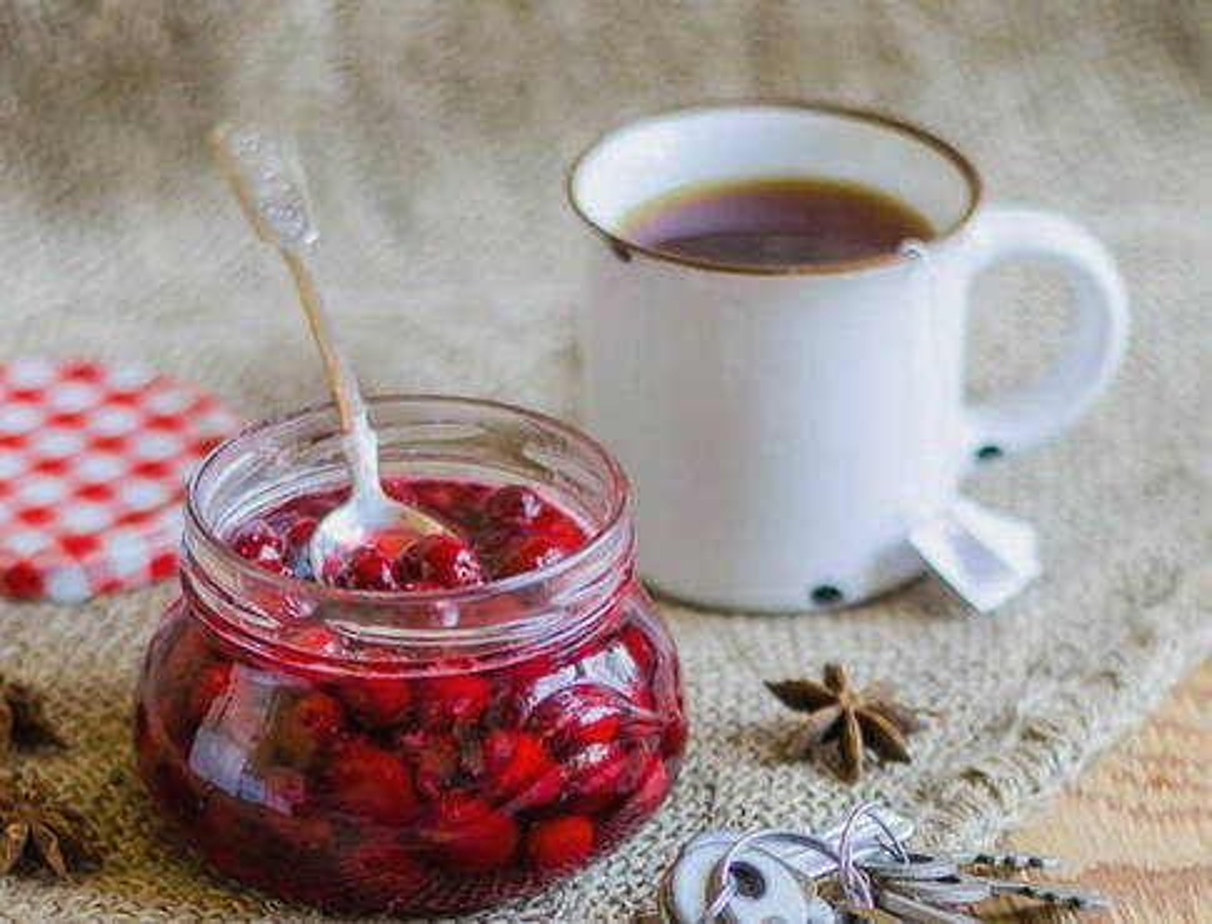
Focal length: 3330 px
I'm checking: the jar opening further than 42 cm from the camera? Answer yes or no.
Yes

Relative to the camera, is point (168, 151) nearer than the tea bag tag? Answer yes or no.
No

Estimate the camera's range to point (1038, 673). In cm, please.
64.5 cm

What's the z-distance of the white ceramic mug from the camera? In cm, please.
63.8 cm

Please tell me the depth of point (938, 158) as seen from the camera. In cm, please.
67.3 cm

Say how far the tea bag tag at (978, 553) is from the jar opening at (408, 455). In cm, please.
12.7 cm

